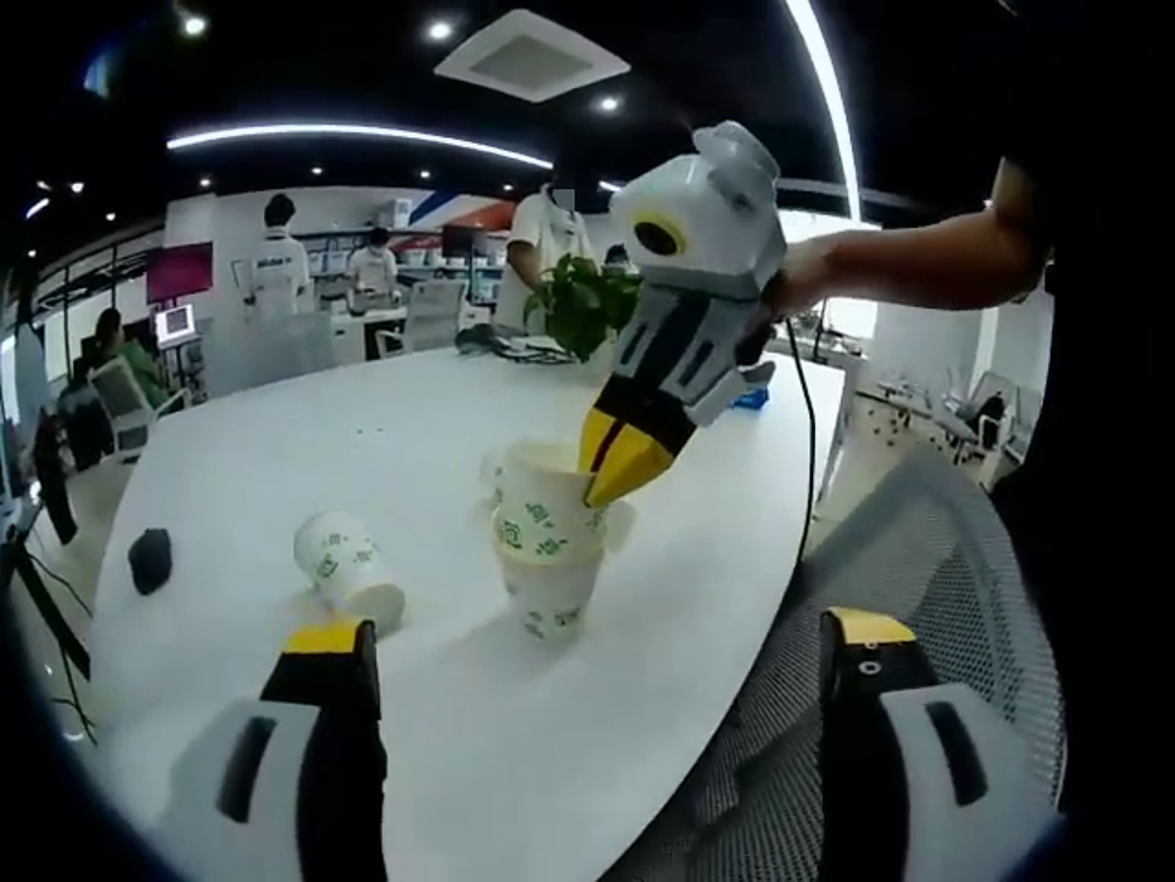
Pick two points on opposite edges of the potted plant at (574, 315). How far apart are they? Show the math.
Actual size ≈ 19.6 cm
Edge pixels: (559, 342), (601, 272)
Size in the image = √((601 - 559)² + (342 - 272)²) = 82 px
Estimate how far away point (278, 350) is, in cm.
80.8
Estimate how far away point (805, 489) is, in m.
0.486
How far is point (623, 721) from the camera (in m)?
0.192
